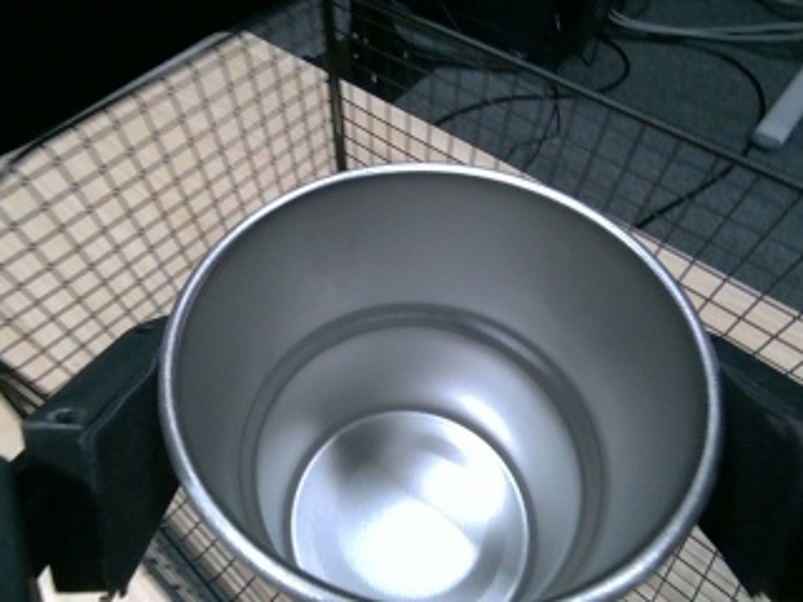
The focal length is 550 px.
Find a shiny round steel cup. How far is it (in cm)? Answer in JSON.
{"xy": [440, 400], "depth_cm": 11.7}
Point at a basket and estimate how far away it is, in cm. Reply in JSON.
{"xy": [277, 131], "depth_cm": 43.4}
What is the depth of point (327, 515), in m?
0.104
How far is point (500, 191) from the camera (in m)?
0.089
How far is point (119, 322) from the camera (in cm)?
33.9
